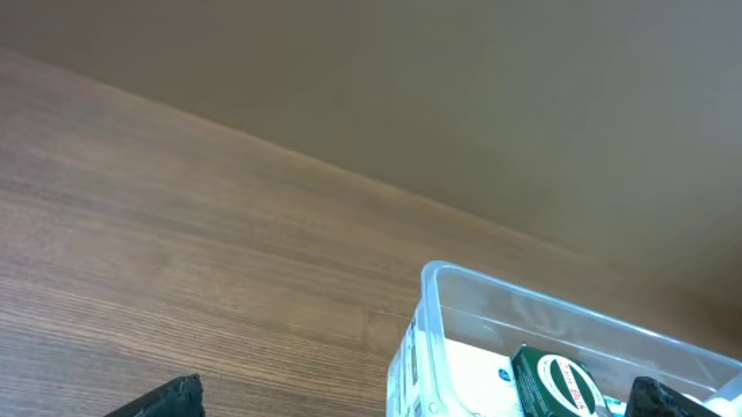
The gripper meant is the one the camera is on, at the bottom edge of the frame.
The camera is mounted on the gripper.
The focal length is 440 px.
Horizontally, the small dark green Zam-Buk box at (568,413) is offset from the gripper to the right.
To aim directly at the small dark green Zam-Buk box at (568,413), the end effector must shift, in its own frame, down.
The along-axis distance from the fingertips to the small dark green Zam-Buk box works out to 14 centimetres.
